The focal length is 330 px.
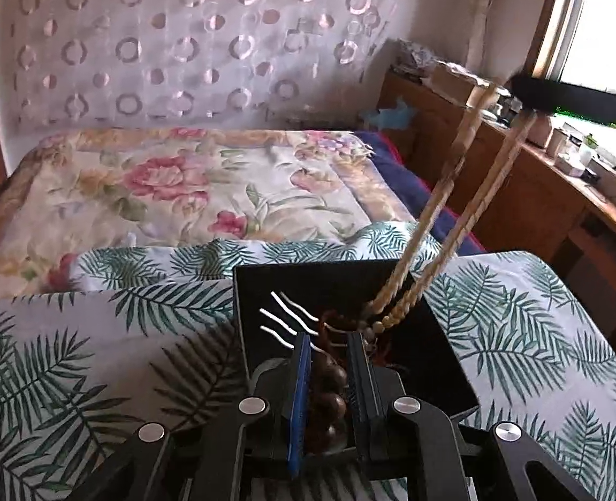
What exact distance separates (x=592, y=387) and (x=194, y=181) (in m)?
0.99

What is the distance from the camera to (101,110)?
148.0 cm

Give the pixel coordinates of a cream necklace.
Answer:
(466, 225)

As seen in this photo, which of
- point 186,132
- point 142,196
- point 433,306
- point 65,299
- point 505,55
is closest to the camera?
point 65,299

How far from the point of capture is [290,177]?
39.91 inches

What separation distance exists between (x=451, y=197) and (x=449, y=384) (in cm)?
158.3

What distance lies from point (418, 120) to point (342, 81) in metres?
0.53

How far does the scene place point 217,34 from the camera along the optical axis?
1457 mm

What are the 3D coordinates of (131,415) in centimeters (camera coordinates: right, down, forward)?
(-11.7, 10.5, 17.2)

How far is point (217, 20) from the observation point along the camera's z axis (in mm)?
1404

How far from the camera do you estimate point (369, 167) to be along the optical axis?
1166 mm

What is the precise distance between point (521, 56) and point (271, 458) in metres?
2.15

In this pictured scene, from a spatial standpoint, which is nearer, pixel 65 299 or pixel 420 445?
pixel 420 445

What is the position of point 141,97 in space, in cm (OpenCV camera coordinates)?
(-94.7, -85.8, 153.4)

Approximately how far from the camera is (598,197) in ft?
3.06

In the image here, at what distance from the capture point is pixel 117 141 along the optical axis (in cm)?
99.6

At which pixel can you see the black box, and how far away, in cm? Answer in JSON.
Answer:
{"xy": [277, 303], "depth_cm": 22.0}

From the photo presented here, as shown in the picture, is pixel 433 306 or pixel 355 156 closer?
pixel 433 306

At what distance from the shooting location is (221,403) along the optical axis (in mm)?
193
